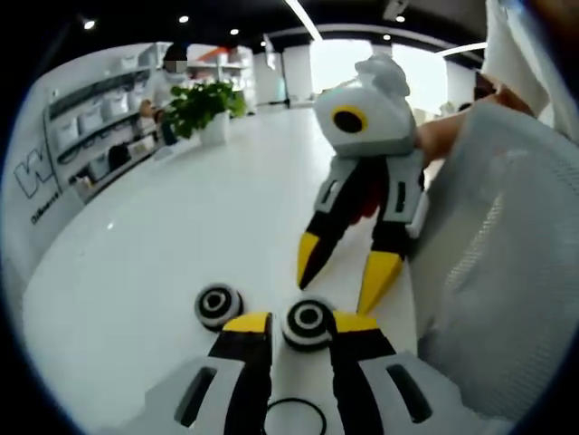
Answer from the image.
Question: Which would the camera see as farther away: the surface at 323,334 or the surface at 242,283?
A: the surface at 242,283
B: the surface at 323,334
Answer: A: the surface at 242,283

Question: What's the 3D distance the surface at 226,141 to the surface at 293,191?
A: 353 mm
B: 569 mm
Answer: B: 569 mm

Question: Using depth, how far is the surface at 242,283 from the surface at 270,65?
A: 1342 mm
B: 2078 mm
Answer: B: 2078 mm

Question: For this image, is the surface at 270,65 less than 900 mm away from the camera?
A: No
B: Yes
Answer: A: No

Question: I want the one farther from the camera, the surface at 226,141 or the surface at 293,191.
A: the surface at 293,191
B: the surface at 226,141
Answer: B: the surface at 226,141

